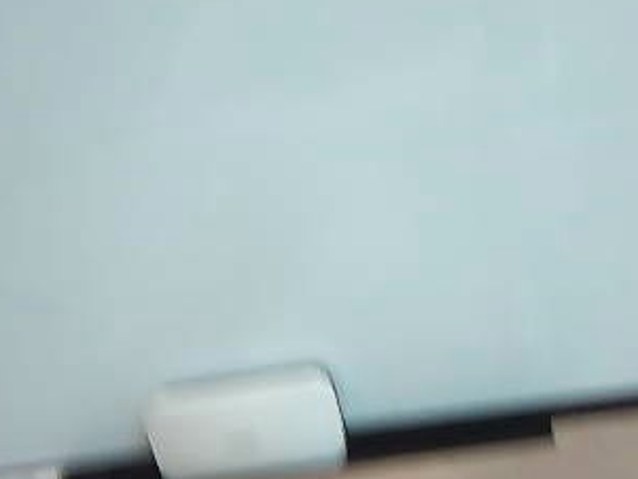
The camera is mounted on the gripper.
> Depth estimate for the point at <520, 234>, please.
58.6 centimetres
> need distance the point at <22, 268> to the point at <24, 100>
11.6 centimetres
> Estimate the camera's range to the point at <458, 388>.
63.3 centimetres
